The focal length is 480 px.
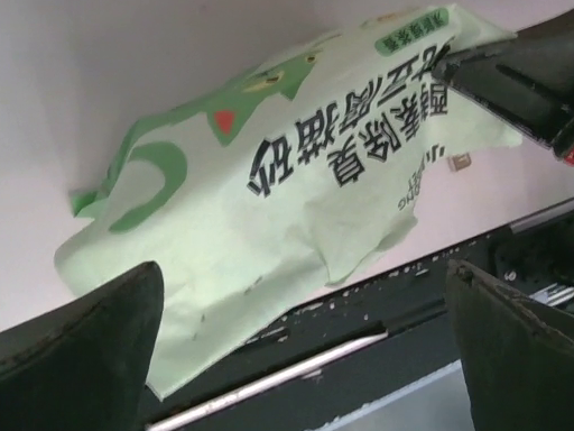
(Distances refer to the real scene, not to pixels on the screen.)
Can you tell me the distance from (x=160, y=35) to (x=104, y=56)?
0.145 feet

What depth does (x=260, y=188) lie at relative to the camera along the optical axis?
0.763ft

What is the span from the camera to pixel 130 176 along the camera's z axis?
9.26 inches

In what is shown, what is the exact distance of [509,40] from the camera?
26.2 centimetres

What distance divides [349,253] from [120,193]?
121 millimetres

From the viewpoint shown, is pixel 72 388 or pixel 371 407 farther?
pixel 371 407

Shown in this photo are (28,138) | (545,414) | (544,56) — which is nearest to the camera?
(545,414)

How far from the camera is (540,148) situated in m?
0.502

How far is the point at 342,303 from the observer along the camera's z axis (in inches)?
17.66

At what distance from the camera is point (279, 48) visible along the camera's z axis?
398 mm

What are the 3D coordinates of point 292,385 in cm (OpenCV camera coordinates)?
(0.5, 15.5, 44.0)

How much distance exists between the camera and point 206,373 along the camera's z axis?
0.414 m

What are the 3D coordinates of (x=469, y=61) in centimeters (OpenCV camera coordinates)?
(10.4, -8.8, 26.8)

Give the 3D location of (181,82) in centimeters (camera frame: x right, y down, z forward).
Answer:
(-8.2, -10.3, 37.8)

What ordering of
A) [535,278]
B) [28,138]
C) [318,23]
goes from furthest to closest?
1. [535,278]
2. [318,23]
3. [28,138]

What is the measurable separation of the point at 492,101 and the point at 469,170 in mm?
209

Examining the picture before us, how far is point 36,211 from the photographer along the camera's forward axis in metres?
0.358

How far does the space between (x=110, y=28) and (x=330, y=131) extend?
8.21 inches

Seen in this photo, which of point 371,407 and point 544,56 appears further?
point 371,407

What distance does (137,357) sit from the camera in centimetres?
12.6

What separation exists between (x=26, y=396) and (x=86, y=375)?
2.1cm

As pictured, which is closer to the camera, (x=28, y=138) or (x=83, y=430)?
(x=83, y=430)

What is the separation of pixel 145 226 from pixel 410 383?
0.369 meters
